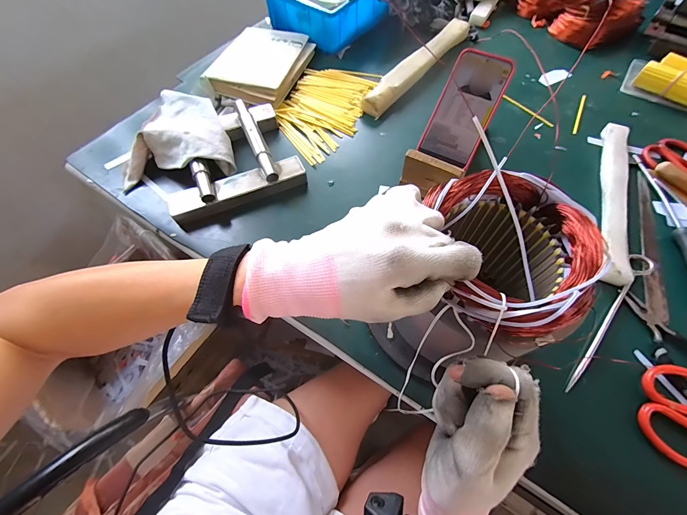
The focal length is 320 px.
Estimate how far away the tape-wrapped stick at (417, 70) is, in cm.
62.5
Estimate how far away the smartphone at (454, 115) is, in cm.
47.3
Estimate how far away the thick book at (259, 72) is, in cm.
61.5
